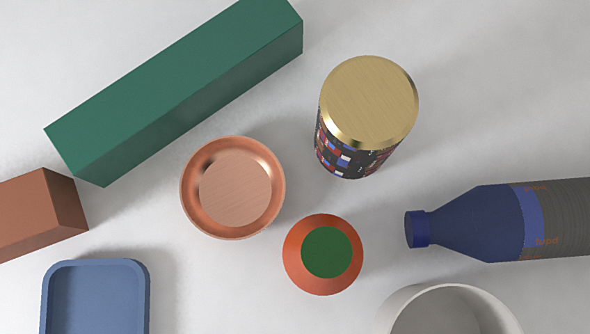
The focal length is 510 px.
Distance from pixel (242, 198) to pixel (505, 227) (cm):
21
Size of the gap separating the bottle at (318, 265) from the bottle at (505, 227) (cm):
5
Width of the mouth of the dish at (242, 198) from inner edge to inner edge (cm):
9
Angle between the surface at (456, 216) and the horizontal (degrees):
32
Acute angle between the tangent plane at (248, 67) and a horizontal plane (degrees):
90
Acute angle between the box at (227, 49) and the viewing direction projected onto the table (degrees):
56
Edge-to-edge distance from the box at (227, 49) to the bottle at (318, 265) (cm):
13
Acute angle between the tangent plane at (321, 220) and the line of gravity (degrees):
26
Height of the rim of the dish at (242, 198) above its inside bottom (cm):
2
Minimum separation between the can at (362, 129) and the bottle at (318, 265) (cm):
4
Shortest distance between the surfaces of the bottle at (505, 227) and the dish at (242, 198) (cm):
10
